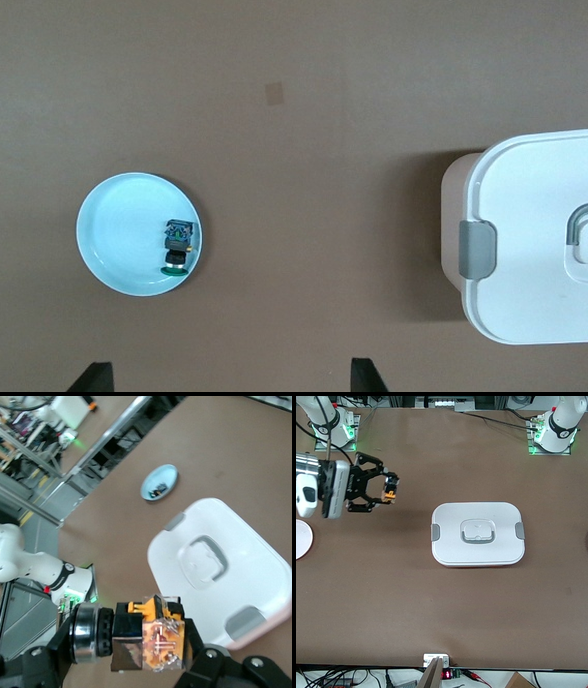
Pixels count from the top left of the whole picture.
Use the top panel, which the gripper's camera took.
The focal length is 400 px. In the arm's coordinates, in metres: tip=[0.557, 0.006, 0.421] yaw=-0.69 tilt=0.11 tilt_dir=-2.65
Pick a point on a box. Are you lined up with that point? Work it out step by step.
Box: pixel (526, 242)
Where the gripper would land: (265, 203)
Gap right in the image ≈ 0.286 m
Gap up in the image ≈ -0.022 m
Image right, in the arm's axes = (cos(yaw), sin(yaw)) = (cos(-0.69), sin(-0.69)) = (0.771, -0.637)
Image up, in the arm's axes = (-sin(yaw), cos(yaw)) = (0.637, 0.771)
Move = gap right * image right + gap up * image up = 0.286 * (0.771, -0.637) + (-0.022) * (0.637, 0.771) = (0.206, -0.199) m
Goal = tip + move = (0.557, 0.006) + (0.206, -0.199) = (0.763, -0.193) m
Length of the move = sqrt(0.206^2 + (-0.199)^2) = 0.286 m
Lined up (within 0.02 m)? 0.286 >= 0.02, so no
